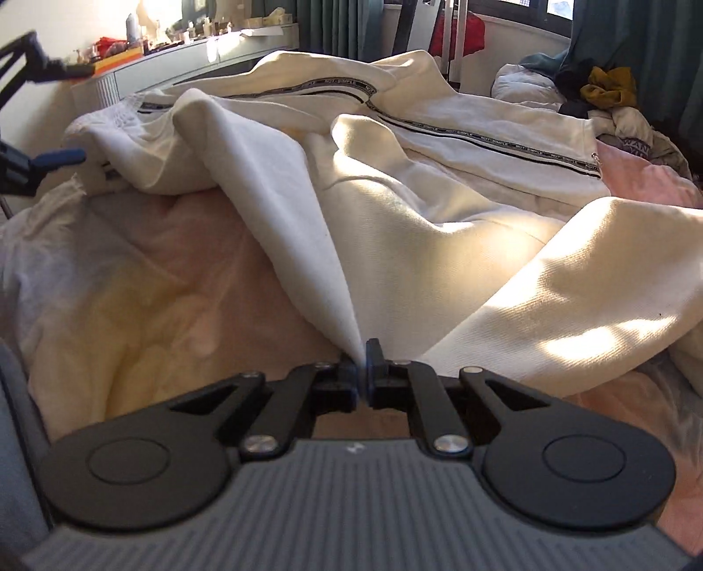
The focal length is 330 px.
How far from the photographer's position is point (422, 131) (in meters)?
0.440

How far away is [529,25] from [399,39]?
0.903 m

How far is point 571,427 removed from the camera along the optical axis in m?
0.053

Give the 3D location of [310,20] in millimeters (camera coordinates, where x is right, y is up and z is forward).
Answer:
(-268, 1445, 1451)

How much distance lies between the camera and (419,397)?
7.5 cm

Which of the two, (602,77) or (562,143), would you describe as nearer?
(562,143)

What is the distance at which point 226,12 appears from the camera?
1.324 m

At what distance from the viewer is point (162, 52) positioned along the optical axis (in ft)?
2.954

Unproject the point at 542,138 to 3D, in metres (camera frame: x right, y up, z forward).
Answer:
(0.294, 0.214, 0.426)

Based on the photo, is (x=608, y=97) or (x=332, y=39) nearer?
(x=608, y=97)

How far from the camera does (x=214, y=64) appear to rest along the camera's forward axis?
1.154 m

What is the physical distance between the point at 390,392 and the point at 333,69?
1.375 feet

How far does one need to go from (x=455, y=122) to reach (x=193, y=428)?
1.697 ft

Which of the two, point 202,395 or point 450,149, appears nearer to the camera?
point 202,395

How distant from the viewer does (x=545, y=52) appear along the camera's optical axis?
106.1cm

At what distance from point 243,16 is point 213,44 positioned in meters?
0.562

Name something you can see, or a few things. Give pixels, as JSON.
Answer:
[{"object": "pale pink bed cover", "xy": [185, 281]}]

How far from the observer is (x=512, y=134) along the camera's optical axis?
1.443 ft
